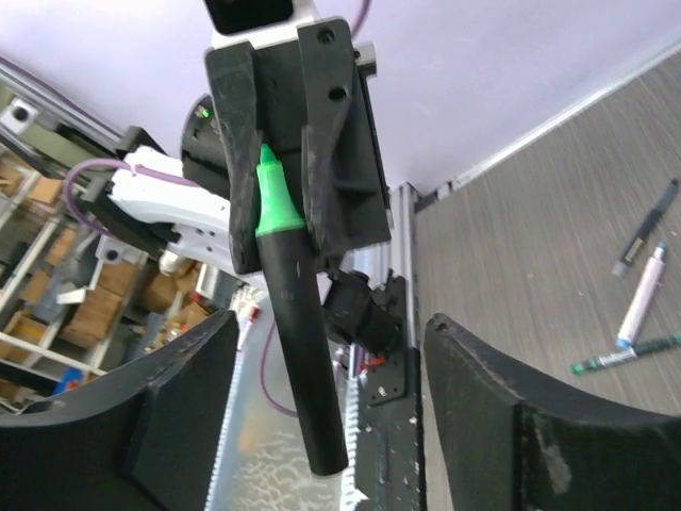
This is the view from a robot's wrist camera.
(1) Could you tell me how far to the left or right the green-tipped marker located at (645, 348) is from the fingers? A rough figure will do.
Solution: right: 281 mm
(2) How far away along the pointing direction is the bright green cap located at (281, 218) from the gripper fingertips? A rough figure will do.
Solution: roughly 14 mm
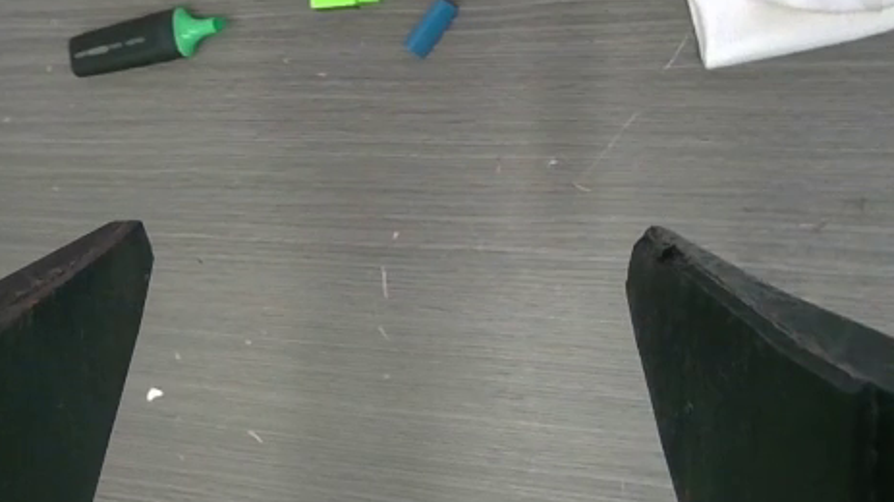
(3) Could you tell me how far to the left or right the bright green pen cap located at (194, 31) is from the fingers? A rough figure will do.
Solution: left: 104 mm
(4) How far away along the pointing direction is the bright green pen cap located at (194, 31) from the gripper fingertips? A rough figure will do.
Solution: roughly 247 mm
